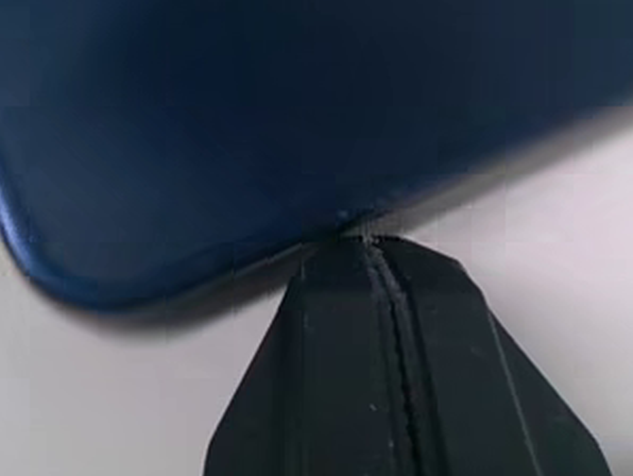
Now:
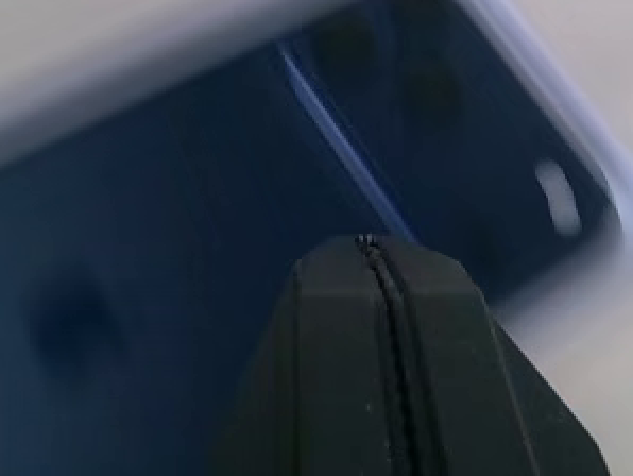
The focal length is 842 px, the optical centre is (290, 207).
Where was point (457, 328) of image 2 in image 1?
on the gripper
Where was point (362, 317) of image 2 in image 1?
on the gripper
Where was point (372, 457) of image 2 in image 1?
on the gripper
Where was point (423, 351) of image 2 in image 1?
on the gripper
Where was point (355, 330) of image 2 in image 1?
on the gripper
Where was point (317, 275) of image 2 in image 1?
on the gripper
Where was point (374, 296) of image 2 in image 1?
on the gripper
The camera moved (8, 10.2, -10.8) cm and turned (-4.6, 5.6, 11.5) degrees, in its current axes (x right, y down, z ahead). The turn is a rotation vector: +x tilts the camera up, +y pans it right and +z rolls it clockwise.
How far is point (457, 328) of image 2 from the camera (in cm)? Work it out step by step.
Match in image 1: it moves with the camera, so can't triangulate
Depth ≈ 7.2 cm
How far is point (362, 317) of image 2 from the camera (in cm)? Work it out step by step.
Match in image 1: it moves with the camera, so can't triangulate
Depth ≈ 7.2 cm
